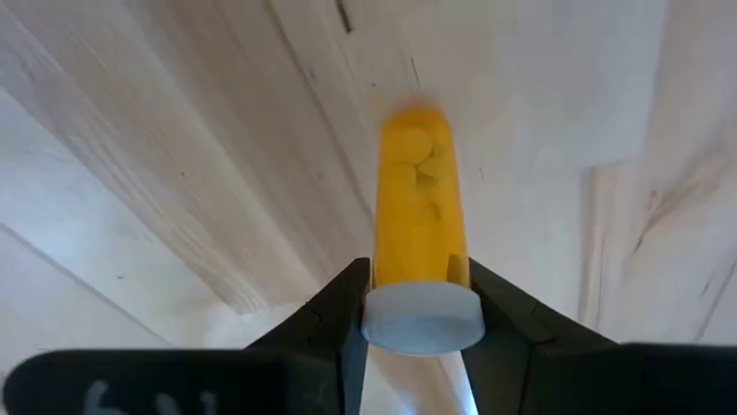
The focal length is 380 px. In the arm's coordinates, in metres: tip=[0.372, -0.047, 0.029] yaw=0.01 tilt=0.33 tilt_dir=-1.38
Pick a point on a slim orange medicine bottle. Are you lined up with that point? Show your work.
Slim orange medicine bottle: at (420, 213)
Going straight down, the gripper lands at: (394, 201)
Error right in the image: about 0.001 m
Error up in the image: about 0.026 m, after correcting for the viewing angle (in raw pixels, the point is below the landing spot)
Image right, in the arm's axes = (cos(yaw), sin(yaw)) = (cos(0.01), sin(0.01)) = (1.000, 0.010)
Image up, in the arm's axes = (-sin(yaw), cos(yaw)) = (-0.010, 1.000)
Move = error right * image right + error up * image up = 0.001 * (1.000, 0.010) + 0.026 * (-0.010, 1.000) = (0.001, 0.026) m
New position = tip + move = (0.372, -0.047) + (0.001, 0.026) = (0.373, -0.021) m
Distance to move = sqrt(0.001^2 + 0.026^2) = 0.026 m
Lined up (within 0.02 m)? 0.026 >= 0.02, so no
